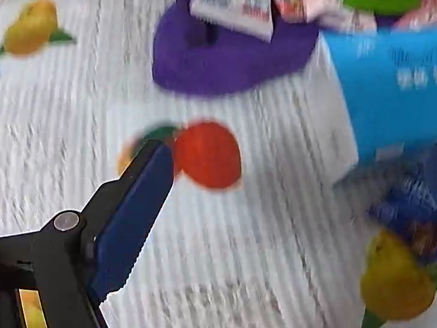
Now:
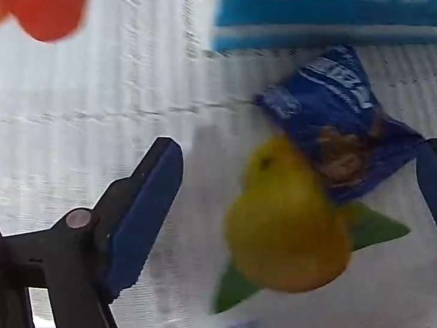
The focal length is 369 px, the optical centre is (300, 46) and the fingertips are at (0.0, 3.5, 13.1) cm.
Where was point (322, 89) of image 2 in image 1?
[408, 201]
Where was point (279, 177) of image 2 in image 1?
[387, 255]
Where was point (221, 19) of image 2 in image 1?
[349, 171]
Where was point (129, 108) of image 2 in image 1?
[289, 230]
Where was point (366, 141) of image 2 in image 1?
out of view
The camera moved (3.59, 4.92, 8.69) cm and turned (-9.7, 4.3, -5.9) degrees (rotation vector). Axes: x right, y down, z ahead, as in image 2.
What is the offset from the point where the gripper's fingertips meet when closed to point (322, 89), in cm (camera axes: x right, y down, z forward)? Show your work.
Match in image 1: (408, 201)
Lens distortion: too large to triangulate
Depth ≈ 14.4 cm
Right of the camera = (x - centre x) × depth / focal length = (322 - 300) × 14.4 / 369 = 0.9 cm
Down from the camera = (y - centre y) × depth / focal length = (89 - 46) × 14.4 / 369 = 1.7 cm
From the fingertips = (right, down, depth) - fingertips = (0.9, 1.7, 14.4) - (0.0, 3.5, 13.1) = (0.9, -1.8, 1.3) cm
Would the fingertips close on that exact spot? no
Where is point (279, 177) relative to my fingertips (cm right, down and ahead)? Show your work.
Match in image 1: (387, 255)
Lens distortion: too large to triangulate
Depth ≈ 13.8 cm
Right of the camera ≈ -0.8 cm
Down from the camera ≈ 5.1 cm
From the fingertips = (right, down, depth) - fingertips = (-0.8, 5.1, 13.8) - (0.0, 3.5, 13.1) = (-0.8, 1.6, 0.7) cm
Would the fingertips close on that exact spot? maybe
